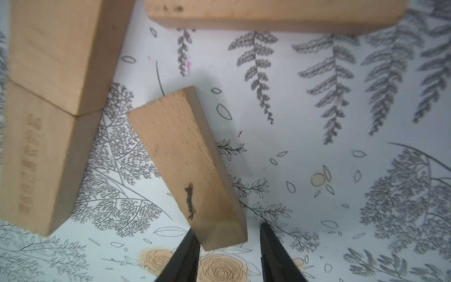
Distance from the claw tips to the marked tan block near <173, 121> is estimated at 7 cm.
